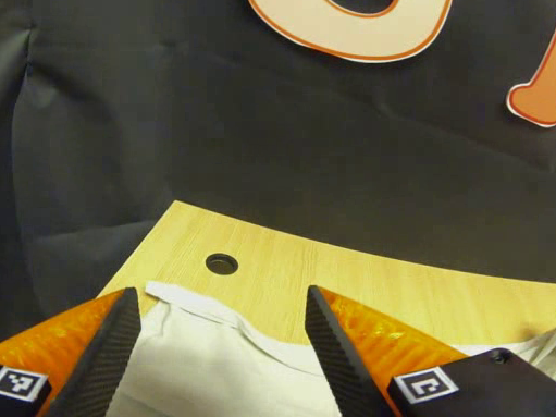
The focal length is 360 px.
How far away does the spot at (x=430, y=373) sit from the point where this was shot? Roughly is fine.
Close to 8 centimeters.
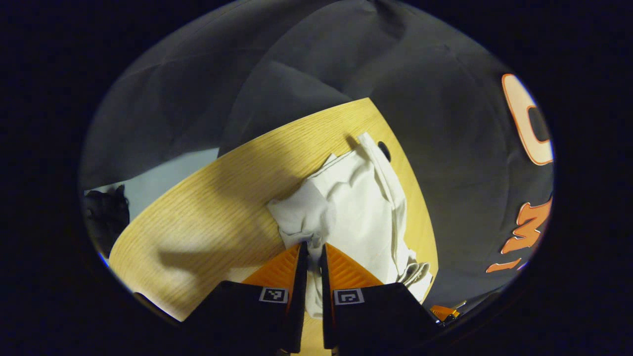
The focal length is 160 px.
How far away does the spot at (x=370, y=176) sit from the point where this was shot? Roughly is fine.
Close to 24 centimeters.
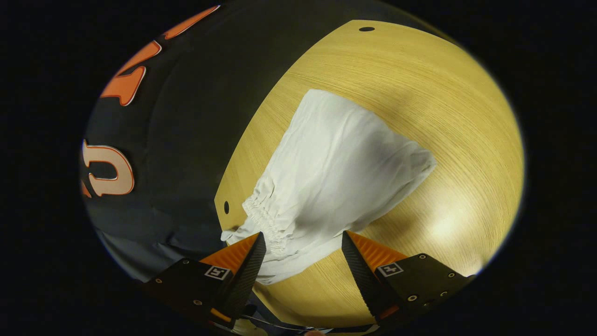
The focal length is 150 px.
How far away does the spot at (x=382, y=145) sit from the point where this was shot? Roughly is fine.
Close to 13 centimeters.
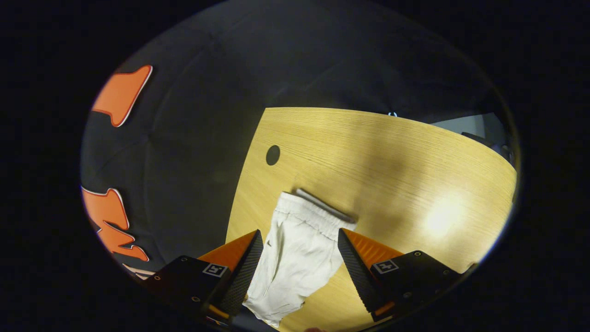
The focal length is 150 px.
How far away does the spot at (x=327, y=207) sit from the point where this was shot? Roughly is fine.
Close to 24 centimeters.
